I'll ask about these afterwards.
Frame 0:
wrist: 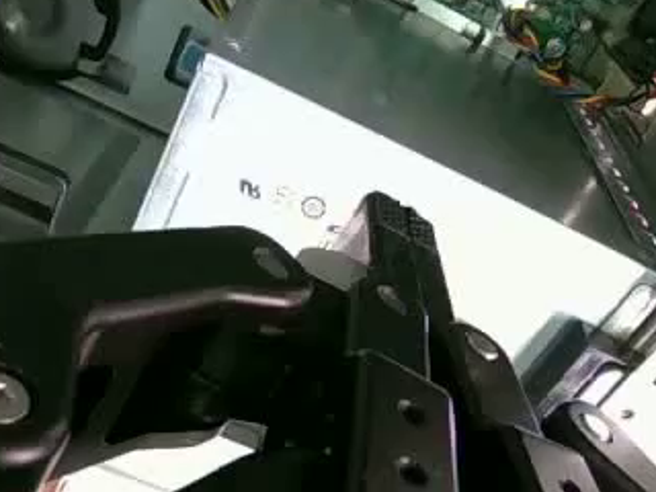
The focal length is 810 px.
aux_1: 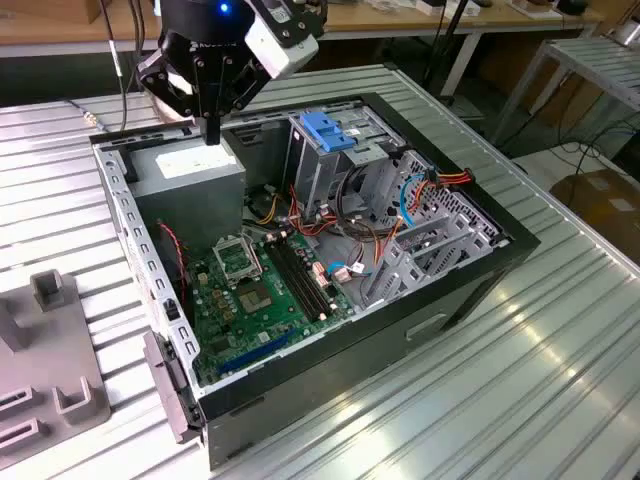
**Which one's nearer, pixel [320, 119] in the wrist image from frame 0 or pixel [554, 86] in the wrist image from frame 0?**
Pixel [320, 119] in the wrist image from frame 0

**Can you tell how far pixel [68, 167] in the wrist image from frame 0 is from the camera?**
31.4 cm

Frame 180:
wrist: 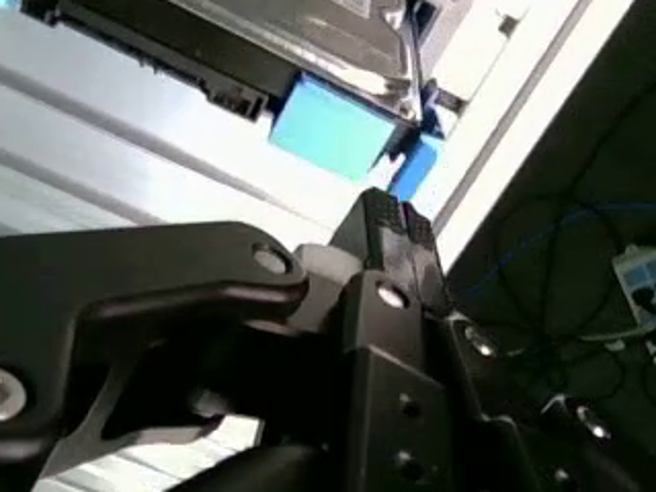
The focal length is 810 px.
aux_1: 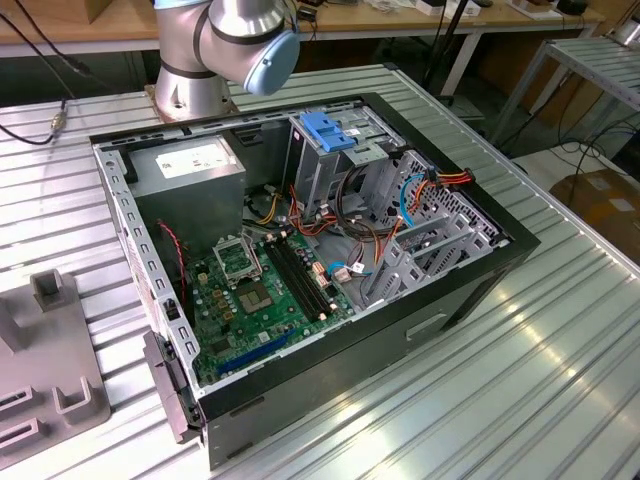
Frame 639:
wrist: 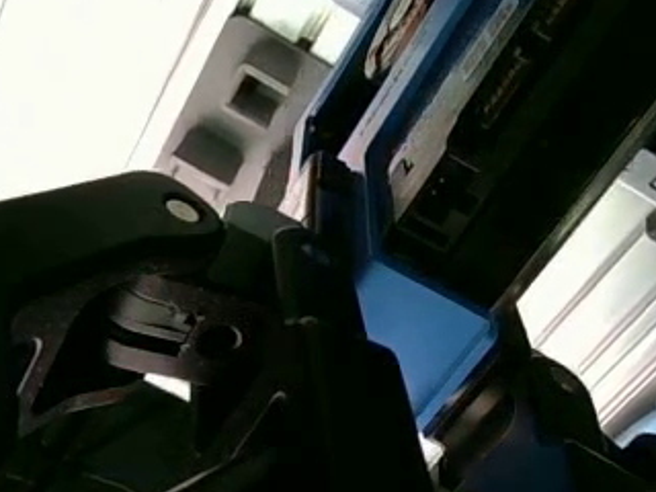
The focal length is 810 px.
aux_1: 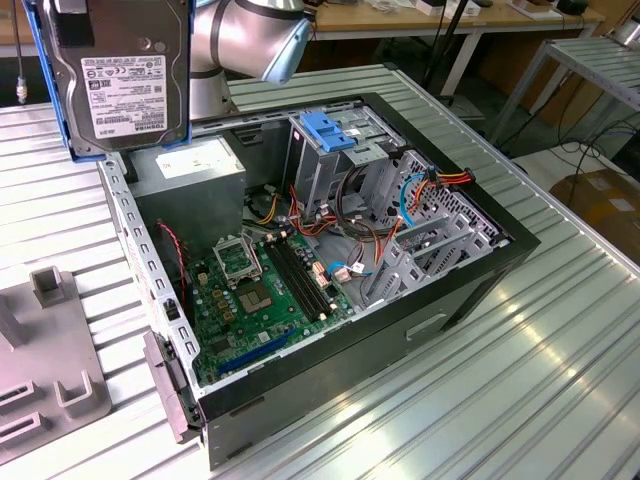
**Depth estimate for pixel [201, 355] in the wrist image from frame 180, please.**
10.7 cm

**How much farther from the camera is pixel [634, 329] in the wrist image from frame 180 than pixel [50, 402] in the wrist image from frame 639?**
127.9 cm

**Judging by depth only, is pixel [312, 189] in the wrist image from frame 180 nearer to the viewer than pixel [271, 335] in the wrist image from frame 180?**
No

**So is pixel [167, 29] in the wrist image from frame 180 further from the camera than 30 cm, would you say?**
No

